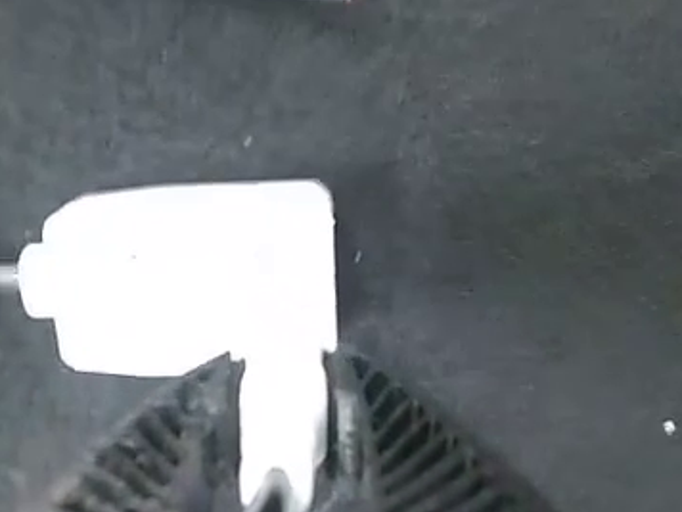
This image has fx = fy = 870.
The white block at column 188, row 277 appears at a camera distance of 0.145 m.
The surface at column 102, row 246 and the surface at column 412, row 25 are 0.067 m apart.
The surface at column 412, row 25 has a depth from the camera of 0.156 m.
